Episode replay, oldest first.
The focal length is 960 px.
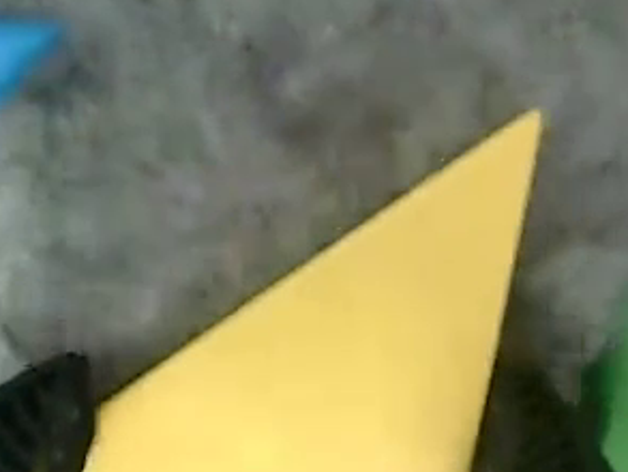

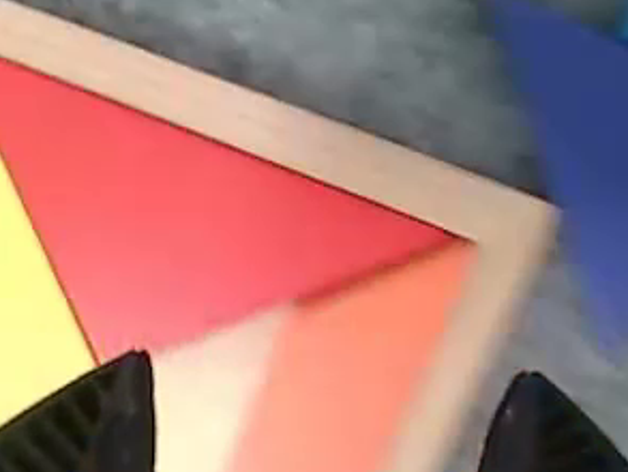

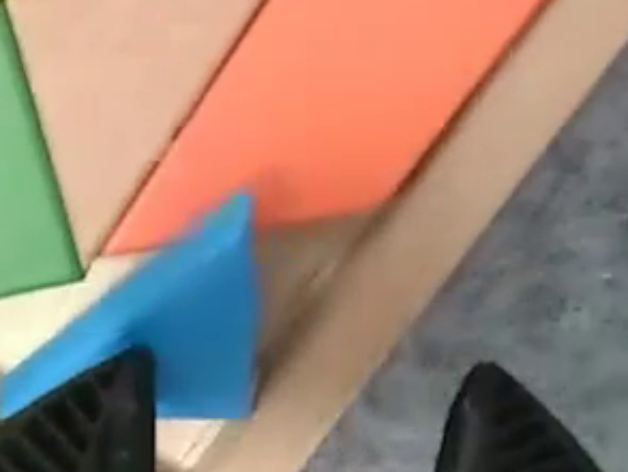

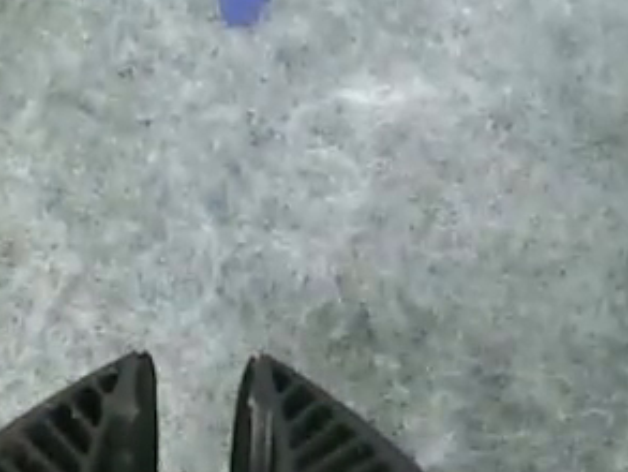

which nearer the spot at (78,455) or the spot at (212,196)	The spot at (78,455).
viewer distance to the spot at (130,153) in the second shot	0.17 m.
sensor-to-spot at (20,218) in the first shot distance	0.11 m.
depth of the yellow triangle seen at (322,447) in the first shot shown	0.11 m.
